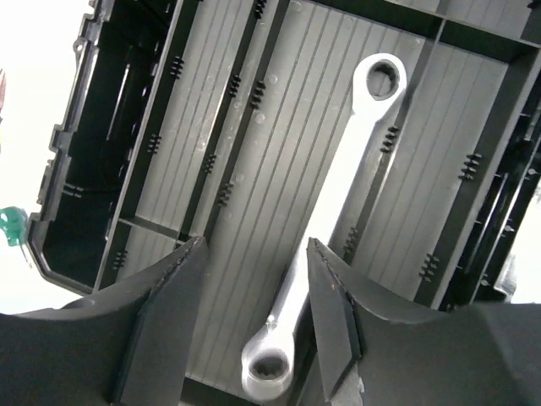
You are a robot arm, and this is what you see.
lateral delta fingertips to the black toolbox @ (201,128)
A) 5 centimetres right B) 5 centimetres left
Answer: B
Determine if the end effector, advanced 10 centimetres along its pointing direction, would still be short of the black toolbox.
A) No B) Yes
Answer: B
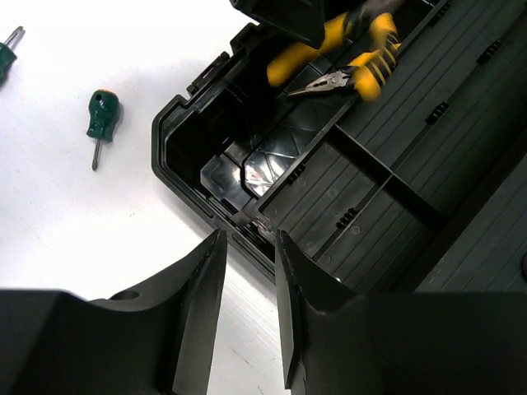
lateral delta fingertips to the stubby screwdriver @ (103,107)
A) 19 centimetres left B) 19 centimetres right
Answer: A
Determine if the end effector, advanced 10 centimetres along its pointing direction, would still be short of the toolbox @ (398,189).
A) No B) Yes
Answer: A
